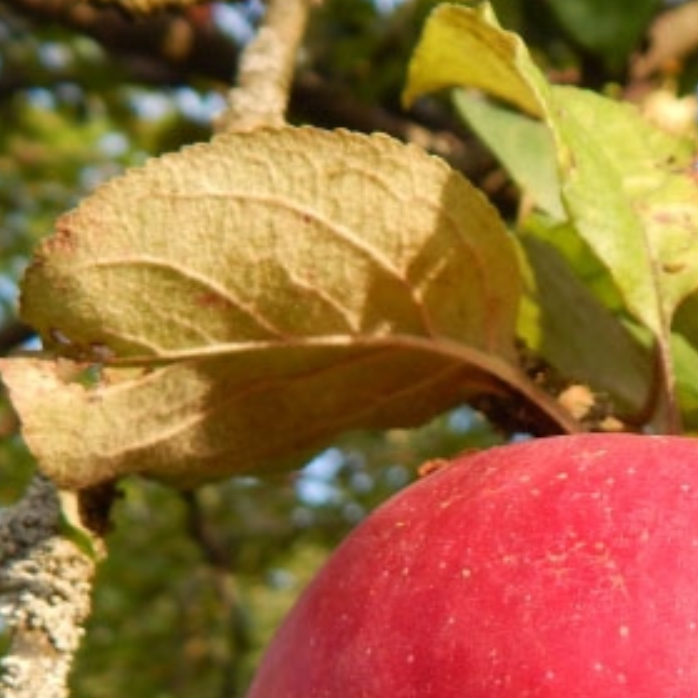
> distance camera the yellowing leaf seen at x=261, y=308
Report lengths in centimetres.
20.7
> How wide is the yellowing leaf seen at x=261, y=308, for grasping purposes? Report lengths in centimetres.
3.3
